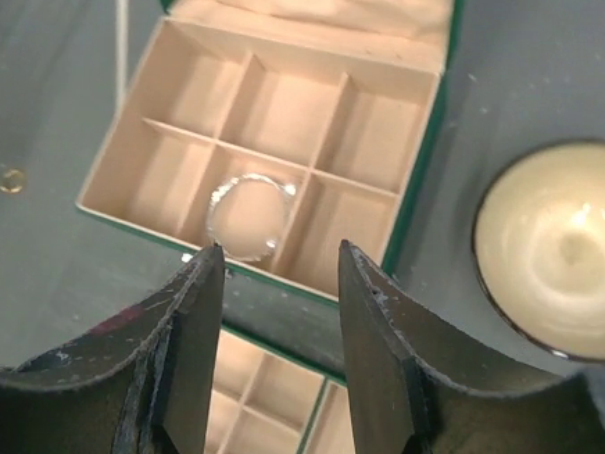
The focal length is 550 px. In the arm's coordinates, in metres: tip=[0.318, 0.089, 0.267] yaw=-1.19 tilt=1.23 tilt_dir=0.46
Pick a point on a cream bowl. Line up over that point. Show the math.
Cream bowl: pixel (597, 247)
Where the gripper would land: (367, 332)
Error right in the picture ~ 0.154 m
Error up in the picture ~ 0.048 m
Picture right, in the arm's axes = (cos(yaw), sin(yaw)) = (cos(-1.19), sin(-1.19)) = (0.372, -0.928)
Picture up, in the arm's axes = (-sin(yaw), cos(yaw)) = (0.928, 0.372)
Move = error right * picture right + error up * picture up = 0.154 * (0.372, -0.928) + 0.048 * (0.928, 0.372) = (0.102, -0.125) m
New position = tip + move = (0.318, 0.089) + (0.102, -0.125) = (0.420, -0.036) m
Length of the move = sqrt(0.102**2 + (-0.125)**2) = 0.161 m
Lined up before the move (within 0.02 m)? 0.161 >= 0.02, so no
